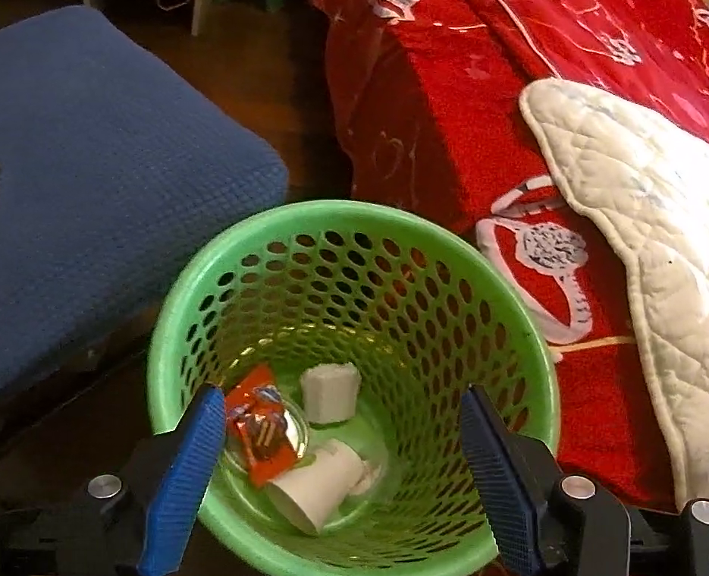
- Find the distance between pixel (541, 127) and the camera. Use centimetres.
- Around 43.0 cm.
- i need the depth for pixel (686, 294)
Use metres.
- Around 0.286 m.
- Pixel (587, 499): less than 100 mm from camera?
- Yes.
